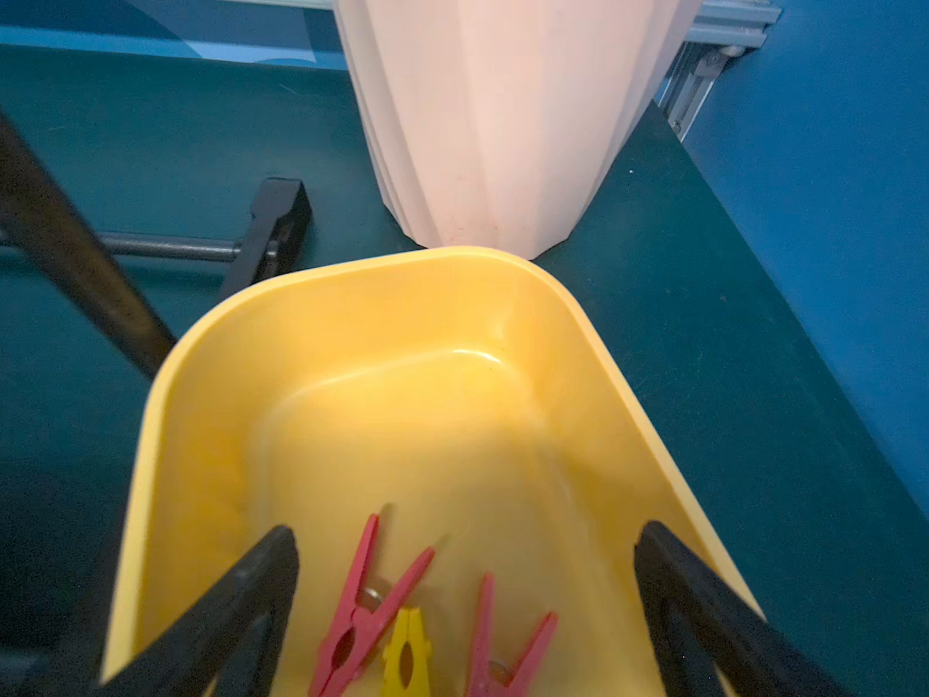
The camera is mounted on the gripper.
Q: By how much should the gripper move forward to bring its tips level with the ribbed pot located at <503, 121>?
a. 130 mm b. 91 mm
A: a.
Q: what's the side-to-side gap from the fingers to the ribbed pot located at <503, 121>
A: 19 mm to the right
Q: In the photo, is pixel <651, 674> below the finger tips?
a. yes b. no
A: a.
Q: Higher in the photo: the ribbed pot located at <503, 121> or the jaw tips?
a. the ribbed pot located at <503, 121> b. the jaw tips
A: a.
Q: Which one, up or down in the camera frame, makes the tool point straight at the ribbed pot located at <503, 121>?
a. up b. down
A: a.
